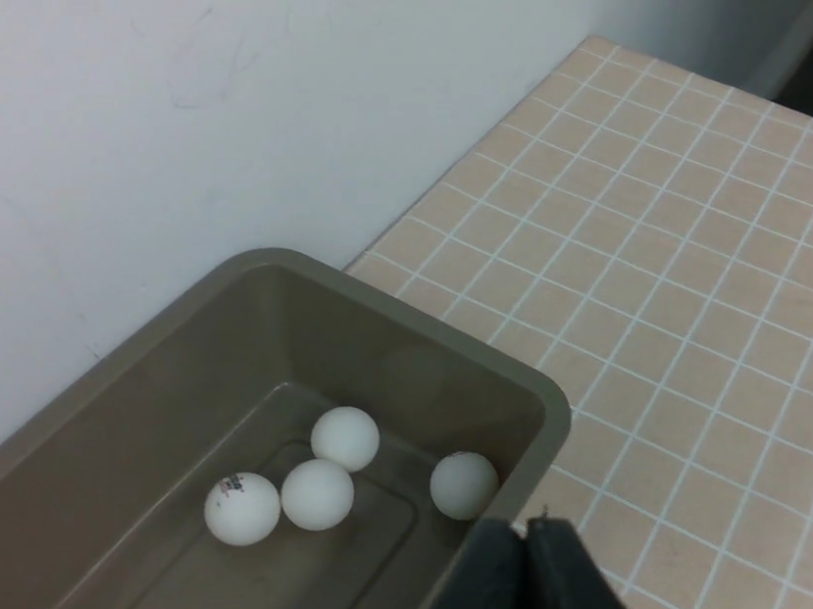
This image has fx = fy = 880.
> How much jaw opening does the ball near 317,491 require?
About 40 millimeters
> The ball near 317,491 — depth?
About 490 millimeters
